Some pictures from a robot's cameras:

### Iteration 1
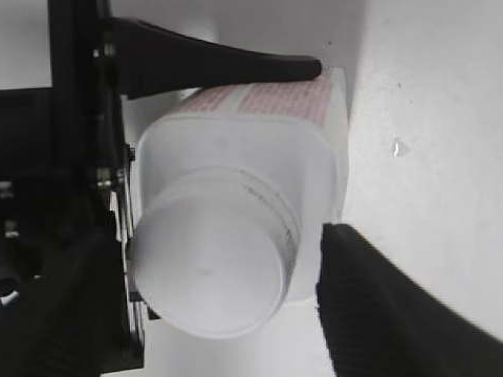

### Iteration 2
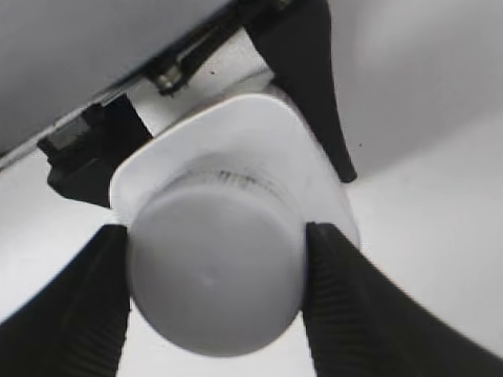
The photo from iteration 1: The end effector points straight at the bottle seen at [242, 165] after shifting 0.6 cm right and 2.2 cm up.
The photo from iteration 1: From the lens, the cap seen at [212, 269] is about 10.9 cm away.
